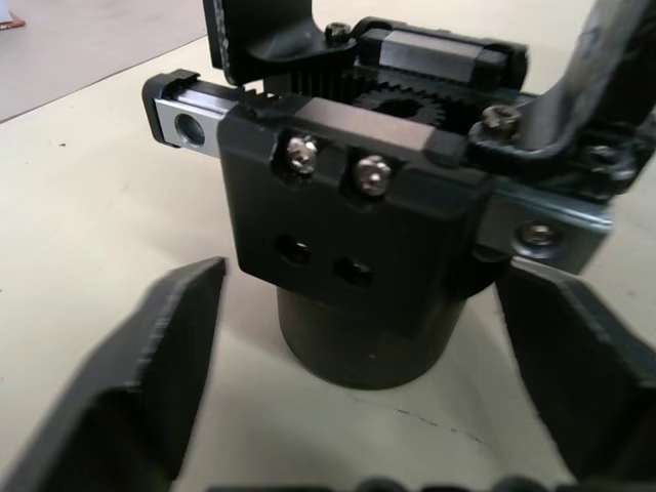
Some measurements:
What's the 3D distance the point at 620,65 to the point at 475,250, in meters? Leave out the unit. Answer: 0.029
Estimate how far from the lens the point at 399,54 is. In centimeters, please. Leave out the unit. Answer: 7.6
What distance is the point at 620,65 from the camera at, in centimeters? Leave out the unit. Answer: 4.7
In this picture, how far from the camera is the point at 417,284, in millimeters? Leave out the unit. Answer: 58
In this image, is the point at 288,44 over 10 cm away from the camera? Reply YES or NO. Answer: NO
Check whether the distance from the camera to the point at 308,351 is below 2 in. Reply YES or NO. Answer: NO
